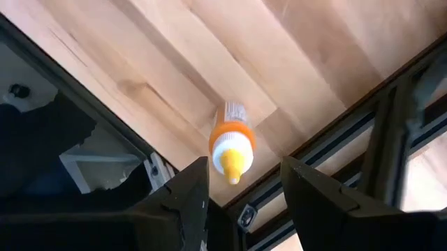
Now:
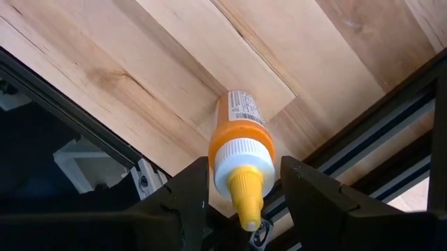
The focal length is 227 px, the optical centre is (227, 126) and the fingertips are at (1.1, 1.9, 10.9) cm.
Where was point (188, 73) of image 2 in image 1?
[195, 87]
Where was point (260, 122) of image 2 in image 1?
[248, 126]
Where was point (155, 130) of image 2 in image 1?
[166, 130]
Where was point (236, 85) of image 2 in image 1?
[231, 96]
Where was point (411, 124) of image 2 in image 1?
[362, 133]
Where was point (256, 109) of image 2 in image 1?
[246, 116]
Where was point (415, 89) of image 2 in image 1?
[367, 106]
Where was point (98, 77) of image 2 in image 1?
[125, 87]
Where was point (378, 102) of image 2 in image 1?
[341, 115]
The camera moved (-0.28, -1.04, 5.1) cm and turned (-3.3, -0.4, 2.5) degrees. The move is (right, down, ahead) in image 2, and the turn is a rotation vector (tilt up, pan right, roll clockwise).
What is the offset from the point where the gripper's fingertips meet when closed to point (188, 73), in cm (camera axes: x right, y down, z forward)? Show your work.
Match in image 1: (195, 87)
Lens distortion: small
Corrected for the turn = (195, 87) rotated by (3.3, 0.4, -2.5) degrees = (194, 75)
Parallax in x = 194 - 188 = 6 px, too small to triangulate
Depth: about 17.2 cm
Right of the camera = (x - centre x) * depth / focal length = (188 - 227) * 17.2 / 227 = -3.0 cm
Down from the camera = (y - centre y) * depth / focal length = (73 - 126) * 17.2 / 227 = -4.0 cm
Offset = (right, down, depth) - fingertips = (-3.0, -4.0, 17.2) - (1.1, 1.9, 10.9) = (-4.1, -5.9, 6.3) cm
Is that point where the fingertips would close? no
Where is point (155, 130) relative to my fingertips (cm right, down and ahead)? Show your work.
Match in image 1: (166, 130)
Lens distortion: small
Corrected for the turn = (166, 130) rotated by (3.3, 0.4, -2.5) degrees = (168, 120)
Parallax in x = 168 - 155 = 13 px
Pixels from centre = 168 - 227 = -59 px
Depth = (focal length * move right - pixels from centre * move ahead) / parallax = (227 * (-0.28) - (-59) * 5.1) / 13 = (-63.56 - (-300.9)) / 13 = 237.34 / 13 = 18.3 cm
Right of the camera = (x - centre x) * depth / focal length = (155 - 227) * 18.3 / 227 = -5.8 cm
Down from the camera = (y - centre y) * depth / focal length = (130 - 126) * 18.3 / 227 = 0.3 cm
Offset = (right, down, depth) - fingertips = (-5.8, 0.3, 18.3) - (1.1, 1.9, 10.9) = (-6.9, -1.6, 7.4) cm
Is that point where the fingertips would close? no
